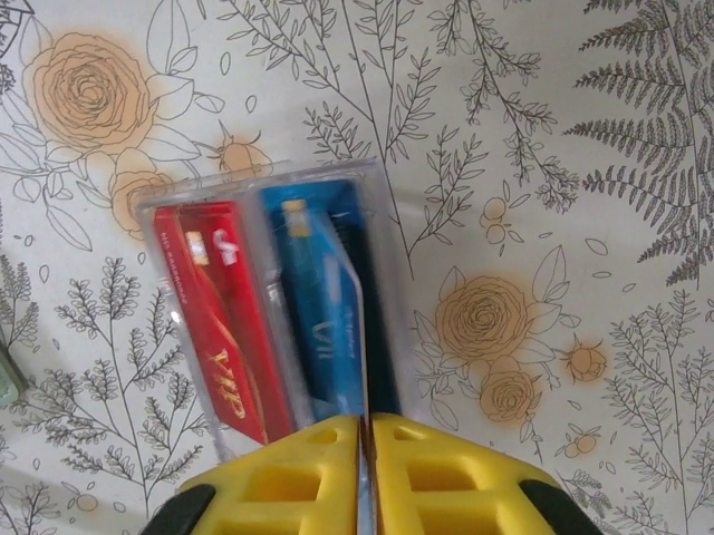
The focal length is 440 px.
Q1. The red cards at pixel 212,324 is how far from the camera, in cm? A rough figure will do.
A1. 14 cm

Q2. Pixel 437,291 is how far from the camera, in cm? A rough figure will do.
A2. 18 cm

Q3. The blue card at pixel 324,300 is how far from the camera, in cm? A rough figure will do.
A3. 12 cm

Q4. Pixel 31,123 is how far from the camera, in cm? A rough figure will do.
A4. 15 cm

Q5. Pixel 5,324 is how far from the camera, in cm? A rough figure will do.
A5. 17 cm

